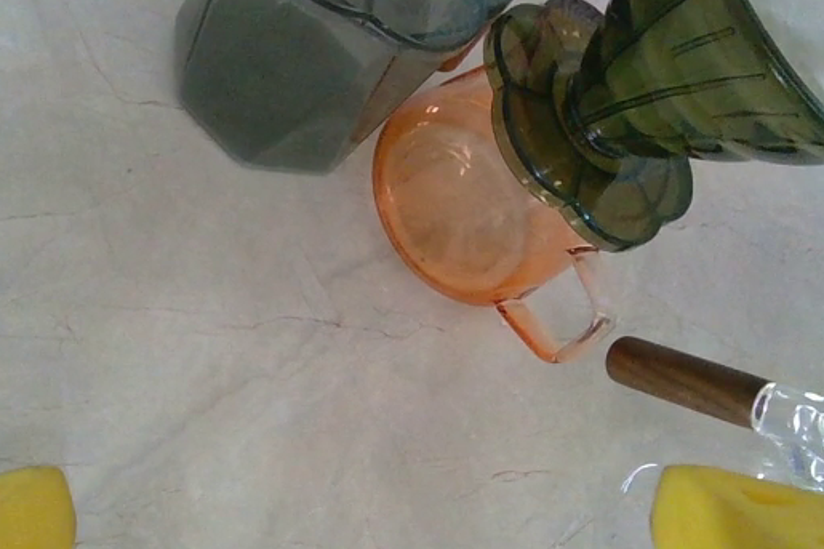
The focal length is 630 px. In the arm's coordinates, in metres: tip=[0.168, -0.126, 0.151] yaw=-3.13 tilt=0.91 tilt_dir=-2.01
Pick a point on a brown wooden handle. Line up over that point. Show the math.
Brown wooden handle: at (716, 389)
Where the gripper would land: (158, 491)
Offset right in the image: about 0.191 m
Offset up in the image: about 0.035 m
Image right, in the arm's axes = (cos(yaw), sin(yaw)) = (cos(-3.13), sin(-3.13)) = (-1.000, -0.012)
Image up, in the arm's axes = (-sin(yaw), cos(yaw)) = (0.012, -1.000)
Move = offset right * image right + offset up * image up = 0.191 * (-1.000, -0.012) + 0.035 * (0.012, -1.000) = (-0.191, -0.037) m
New position = tip + move = (0.168, -0.126) + (-0.191, -0.037) = (-0.023, -0.163) m
Distance to move = sqrt((-0.191)^2 + (-0.037)^2) = 0.195 m
Lined up before the move (within 0.02 m)? 0.195 >= 0.02, so no
